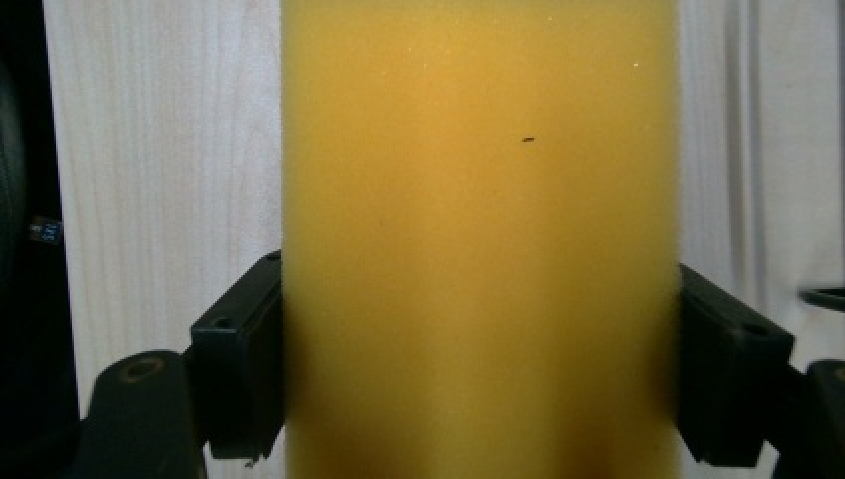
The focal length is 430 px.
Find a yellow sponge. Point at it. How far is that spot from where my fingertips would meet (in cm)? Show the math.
Where the fingertips would meet: at (456, 264), depth ~ 11.2 cm
Yellow sponge: at (479, 240), depth ~ 6.1 cm
Forward = object depth - fingertip depth = 6.1 - 11.2 = -5.1 cm
Right of the fingertips ~ -0.1 cm
Down from the fingertips ~ -0.6 cm
Total distance = sqrt(forward**2 + right**2 + down**2) = sqrt((-5.1)**2 + (-0.1)**2 + (-0.6)**2) = 5.1 cm
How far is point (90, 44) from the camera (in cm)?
14.3
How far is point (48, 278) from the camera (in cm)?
24.6
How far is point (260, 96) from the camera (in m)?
0.142
